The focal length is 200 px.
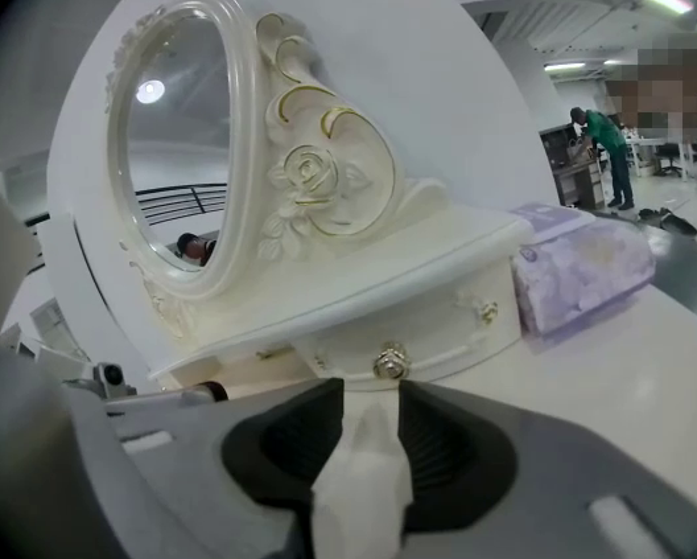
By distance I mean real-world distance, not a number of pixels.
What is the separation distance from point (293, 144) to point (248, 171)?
62mm

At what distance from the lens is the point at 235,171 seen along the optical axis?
21.5 centimetres

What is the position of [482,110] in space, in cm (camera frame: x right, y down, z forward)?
(14.8, -19.8, 15.8)

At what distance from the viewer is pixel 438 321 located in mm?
112

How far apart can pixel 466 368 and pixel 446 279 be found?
0.266 ft

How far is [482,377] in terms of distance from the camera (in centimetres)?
11.2

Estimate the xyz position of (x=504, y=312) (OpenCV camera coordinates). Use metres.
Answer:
(0.099, 0.021, 0.104)

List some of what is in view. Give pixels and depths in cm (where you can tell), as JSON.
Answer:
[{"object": "small drawer", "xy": [440, 332], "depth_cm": 11.4}, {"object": "purple tissue pack", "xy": [585, 270]}, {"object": "round metal knob", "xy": [391, 364], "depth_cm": 12.2}]

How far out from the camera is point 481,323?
106 millimetres

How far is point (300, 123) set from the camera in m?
0.189

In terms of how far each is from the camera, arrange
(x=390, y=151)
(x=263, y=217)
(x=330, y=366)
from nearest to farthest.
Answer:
(x=330, y=366) → (x=390, y=151) → (x=263, y=217)

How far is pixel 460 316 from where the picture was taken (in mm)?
108

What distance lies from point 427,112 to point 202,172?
5881 millimetres

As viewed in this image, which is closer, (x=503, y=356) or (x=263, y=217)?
(x=503, y=356)

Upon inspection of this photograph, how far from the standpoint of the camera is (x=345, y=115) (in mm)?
170

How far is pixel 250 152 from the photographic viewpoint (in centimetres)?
20.3

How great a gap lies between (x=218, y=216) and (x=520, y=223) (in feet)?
20.644

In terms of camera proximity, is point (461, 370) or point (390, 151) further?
point (390, 151)
